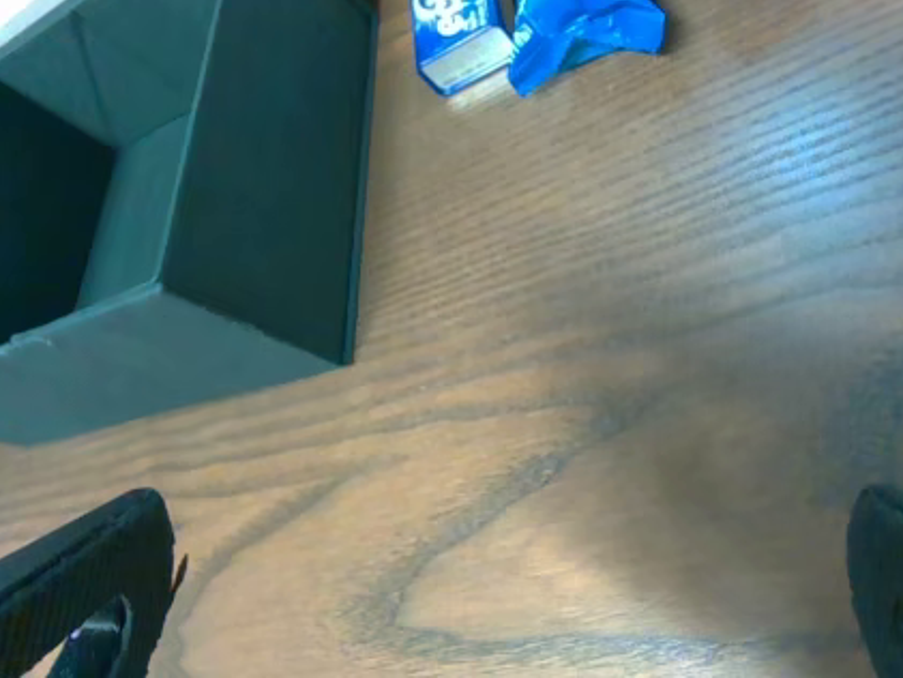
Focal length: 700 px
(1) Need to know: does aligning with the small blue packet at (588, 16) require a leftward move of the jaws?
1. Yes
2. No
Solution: 2. No
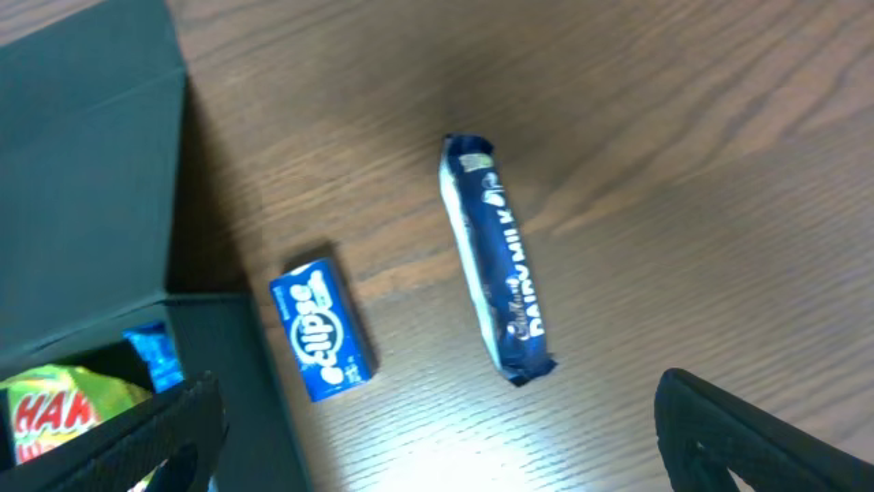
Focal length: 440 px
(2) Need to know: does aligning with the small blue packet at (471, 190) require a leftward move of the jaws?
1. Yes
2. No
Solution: 2. No
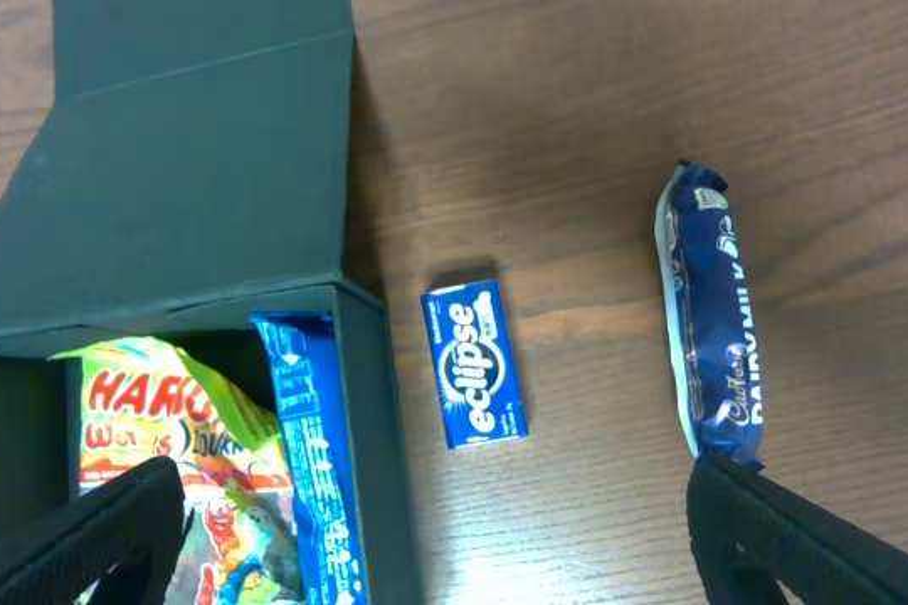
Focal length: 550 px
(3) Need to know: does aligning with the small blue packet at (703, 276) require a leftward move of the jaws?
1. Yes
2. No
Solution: 2. No
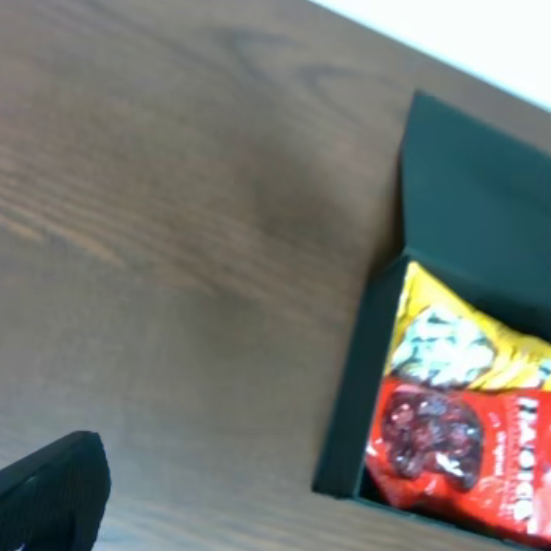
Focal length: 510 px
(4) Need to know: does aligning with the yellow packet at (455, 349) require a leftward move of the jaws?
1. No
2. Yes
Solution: 1. No
